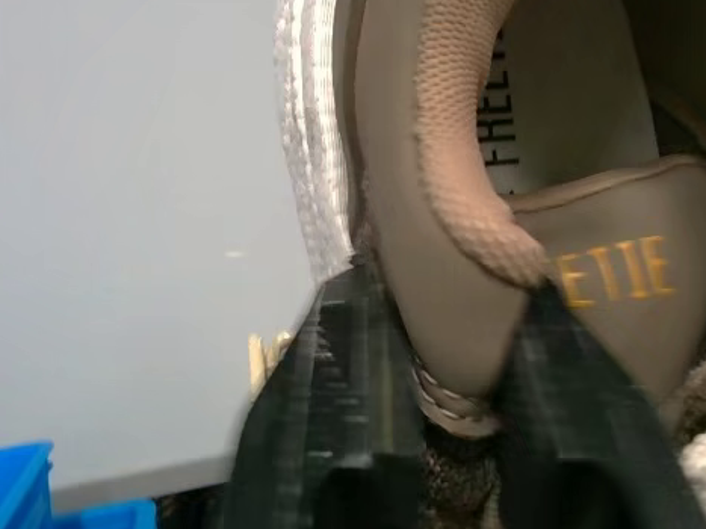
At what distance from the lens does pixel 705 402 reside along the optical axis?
0.080 m

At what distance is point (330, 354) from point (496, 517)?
1.18 inches

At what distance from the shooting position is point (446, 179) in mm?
66

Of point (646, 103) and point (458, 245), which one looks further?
point (646, 103)

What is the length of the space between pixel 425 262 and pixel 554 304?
0.054ft

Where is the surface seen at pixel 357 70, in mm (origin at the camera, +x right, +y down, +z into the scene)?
(1, -27, 81)

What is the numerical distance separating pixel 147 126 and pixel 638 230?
53.3 centimetres

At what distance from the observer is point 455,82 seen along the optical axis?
0.069 meters

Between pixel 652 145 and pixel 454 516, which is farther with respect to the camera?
pixel 652 145

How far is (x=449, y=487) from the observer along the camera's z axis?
0.251ft

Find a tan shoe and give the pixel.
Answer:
(489,76)

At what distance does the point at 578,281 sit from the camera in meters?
0.083

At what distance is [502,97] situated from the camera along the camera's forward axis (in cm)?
11.6

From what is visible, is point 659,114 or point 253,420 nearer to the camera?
point 253,420

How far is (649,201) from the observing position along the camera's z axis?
8.8 centimetres

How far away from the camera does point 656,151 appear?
0.110 metres

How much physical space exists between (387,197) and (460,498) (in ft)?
0.130

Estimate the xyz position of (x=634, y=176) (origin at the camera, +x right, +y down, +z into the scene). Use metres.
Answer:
(0.044, -0.014, 0.090)
